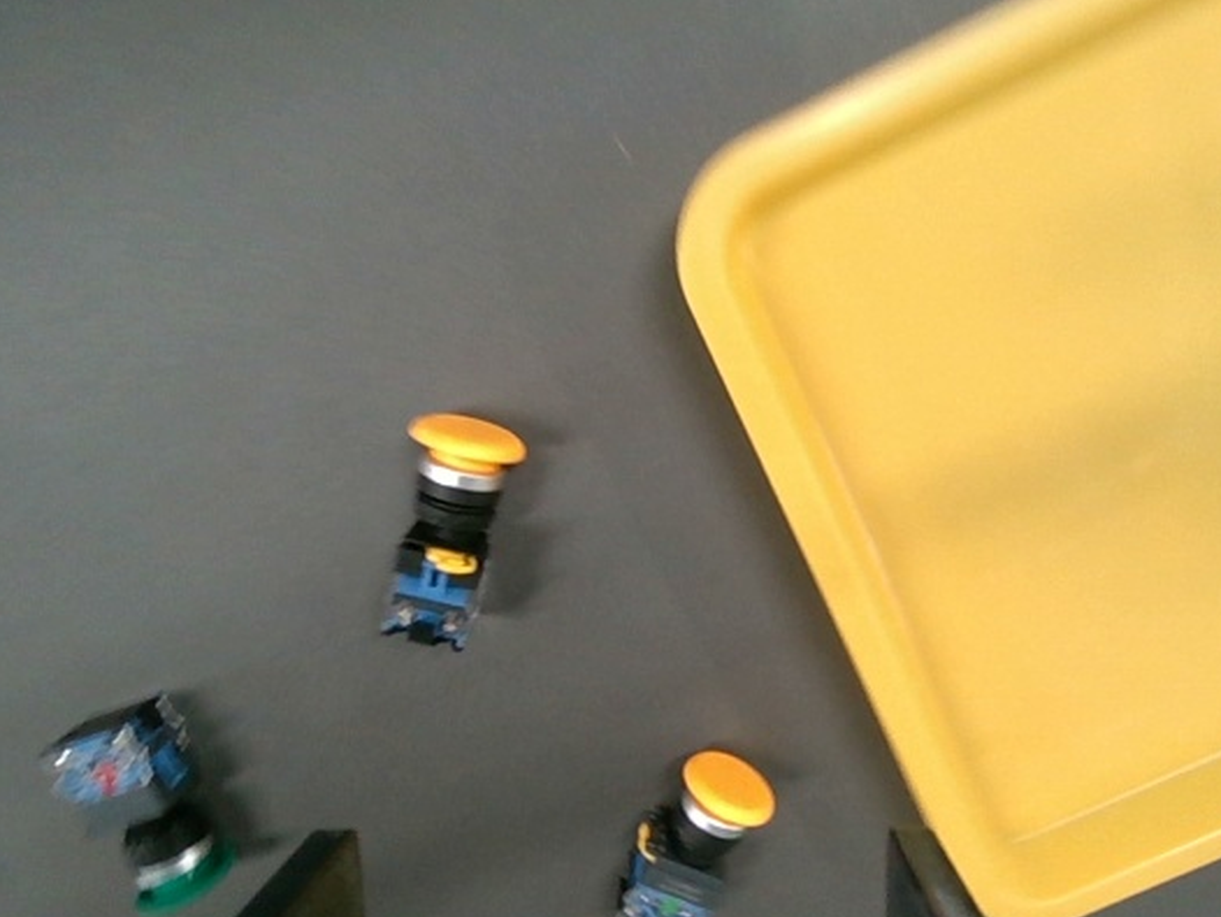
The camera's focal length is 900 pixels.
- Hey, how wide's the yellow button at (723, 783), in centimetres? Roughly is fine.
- approximately 4 centimetres
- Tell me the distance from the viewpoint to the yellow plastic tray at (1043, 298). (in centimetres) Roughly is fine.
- approximately 32 centimetres
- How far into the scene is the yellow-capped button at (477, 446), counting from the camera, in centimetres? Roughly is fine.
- approximately 30 centimetres
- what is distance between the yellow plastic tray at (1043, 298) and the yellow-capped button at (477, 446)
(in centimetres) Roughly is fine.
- approximately 21 centimetres
